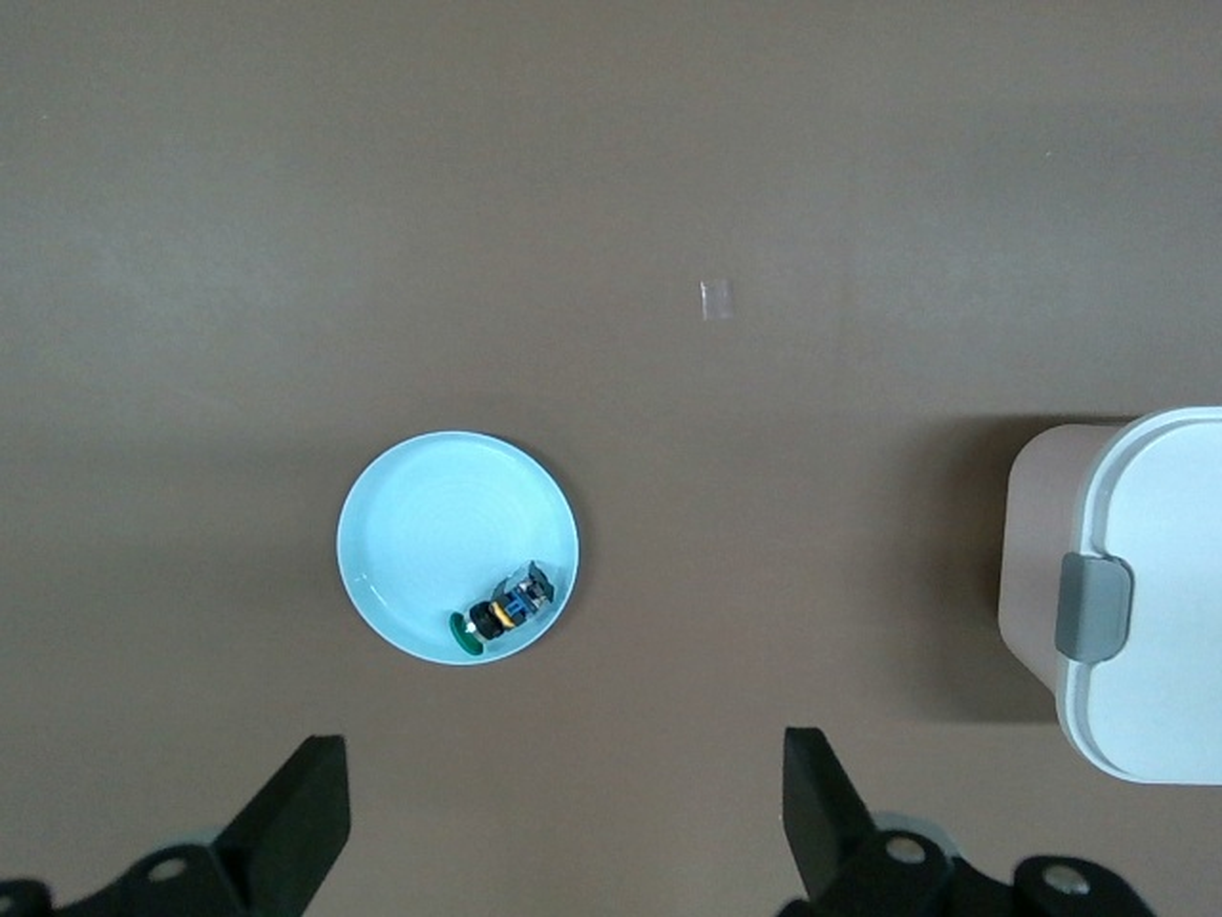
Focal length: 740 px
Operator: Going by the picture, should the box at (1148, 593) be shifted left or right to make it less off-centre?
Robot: left
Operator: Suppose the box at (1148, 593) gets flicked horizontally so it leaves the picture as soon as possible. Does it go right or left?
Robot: right
